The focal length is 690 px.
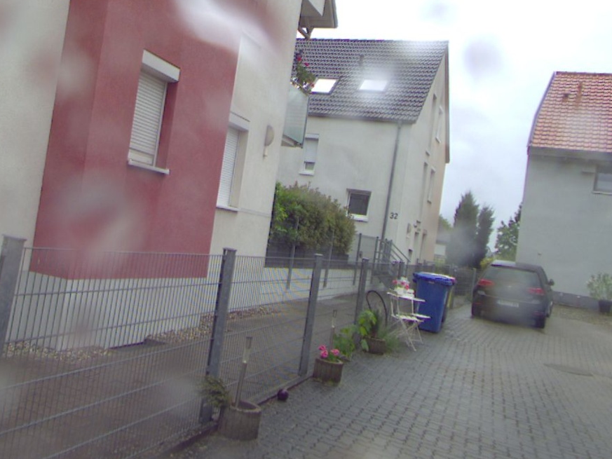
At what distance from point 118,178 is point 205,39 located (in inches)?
98.2

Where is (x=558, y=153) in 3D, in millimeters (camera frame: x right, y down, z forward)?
(9512, -2821, 28284)

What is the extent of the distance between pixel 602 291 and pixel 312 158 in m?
11.7

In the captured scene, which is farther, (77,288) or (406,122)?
(406,122)

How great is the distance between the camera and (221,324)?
35.3 ft

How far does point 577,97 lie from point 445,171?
6.49 metres

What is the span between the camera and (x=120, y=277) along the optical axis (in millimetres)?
7728

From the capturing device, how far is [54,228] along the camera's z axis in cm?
693

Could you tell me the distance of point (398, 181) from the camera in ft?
84.4

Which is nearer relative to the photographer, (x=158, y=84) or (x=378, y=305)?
(x=158, y=84)

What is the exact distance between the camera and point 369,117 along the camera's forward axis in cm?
2599

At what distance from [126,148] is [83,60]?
107 centimetres

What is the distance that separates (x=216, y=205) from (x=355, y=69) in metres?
20.6

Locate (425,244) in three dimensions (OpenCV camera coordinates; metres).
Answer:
(5.26, 0.65, 32.38)

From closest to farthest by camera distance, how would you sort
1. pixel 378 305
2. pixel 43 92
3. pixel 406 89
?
pixel 43 92 < pixel 378 305 < pixel 406 89

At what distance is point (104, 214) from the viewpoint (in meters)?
7.29

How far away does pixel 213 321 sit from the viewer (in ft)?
35.8

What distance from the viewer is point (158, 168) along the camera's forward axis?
27.9ft

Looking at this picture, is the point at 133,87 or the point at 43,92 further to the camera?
the point at 133,87

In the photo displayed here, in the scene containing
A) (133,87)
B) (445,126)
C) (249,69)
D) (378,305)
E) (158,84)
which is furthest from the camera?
(445,126)

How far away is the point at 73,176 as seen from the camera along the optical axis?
6899mm

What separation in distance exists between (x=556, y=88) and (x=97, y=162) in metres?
29.1

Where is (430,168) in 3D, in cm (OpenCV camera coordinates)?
(519, -253, 3069)
